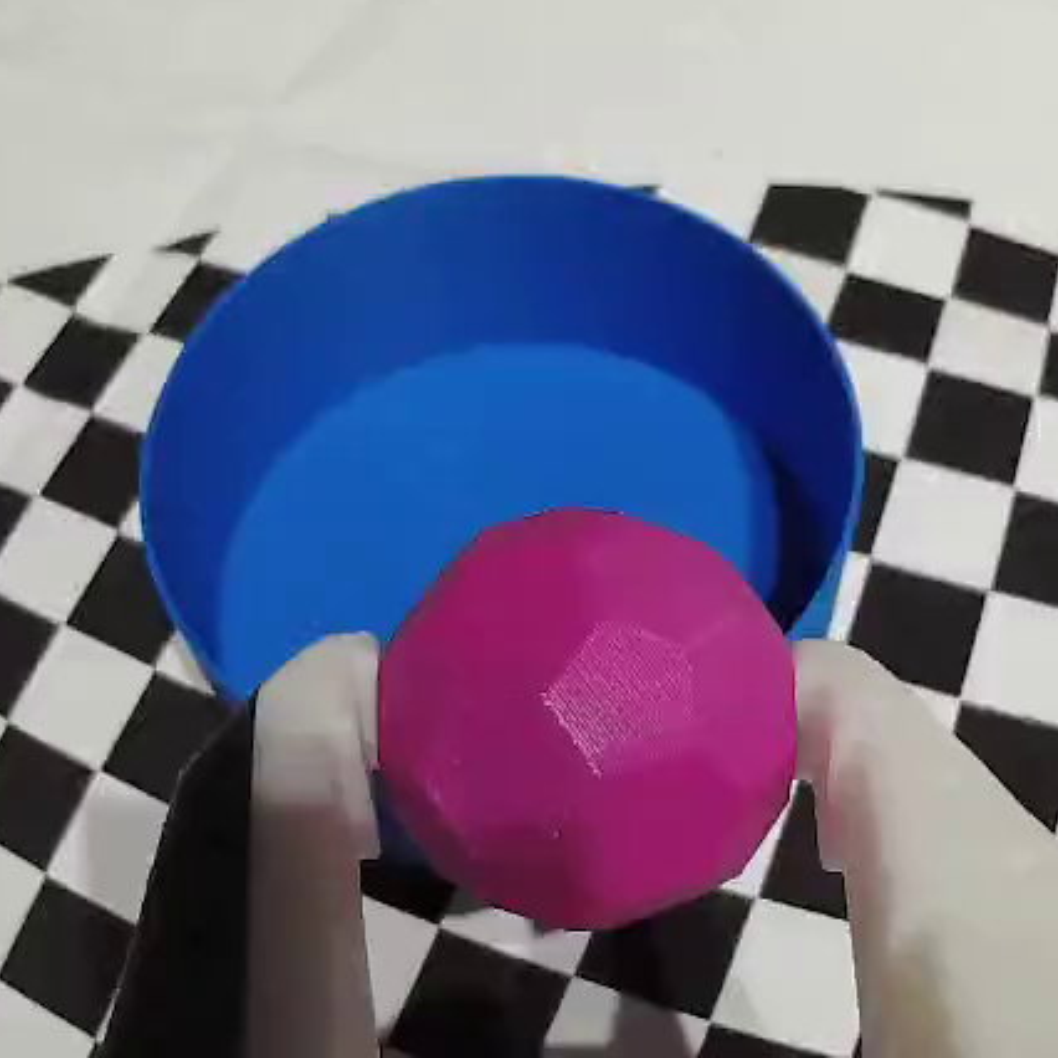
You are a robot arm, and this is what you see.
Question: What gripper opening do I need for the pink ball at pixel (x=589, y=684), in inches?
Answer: About 1.5 inches, judging by the image.

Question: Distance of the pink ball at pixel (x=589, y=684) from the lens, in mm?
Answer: The pink ball at pixel (x=589, y=684) sits about 111 millimeters away.

